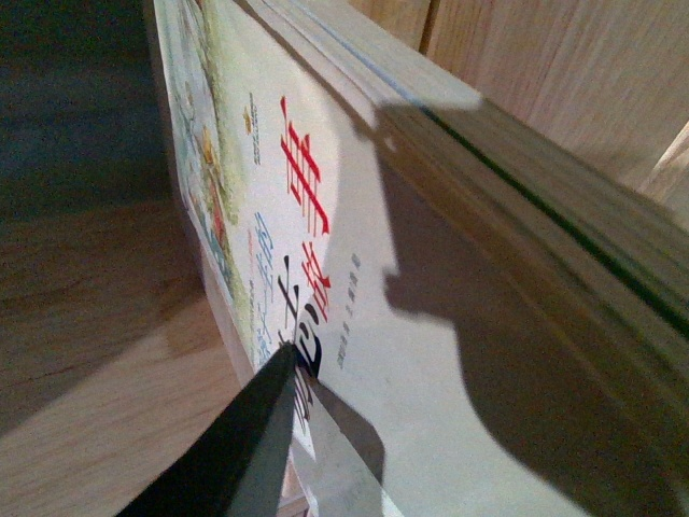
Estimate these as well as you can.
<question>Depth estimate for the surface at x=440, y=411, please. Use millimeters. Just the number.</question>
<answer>61</answer>
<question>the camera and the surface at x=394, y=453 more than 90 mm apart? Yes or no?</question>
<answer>no</answer>
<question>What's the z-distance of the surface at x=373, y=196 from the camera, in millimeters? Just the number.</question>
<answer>59</answer>
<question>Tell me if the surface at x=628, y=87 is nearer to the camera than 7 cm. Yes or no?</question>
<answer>no</answer>
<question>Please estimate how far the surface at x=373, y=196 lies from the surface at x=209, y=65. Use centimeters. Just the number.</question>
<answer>7.5</answer>
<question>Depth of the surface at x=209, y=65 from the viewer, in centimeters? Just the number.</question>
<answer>10.8</answer>
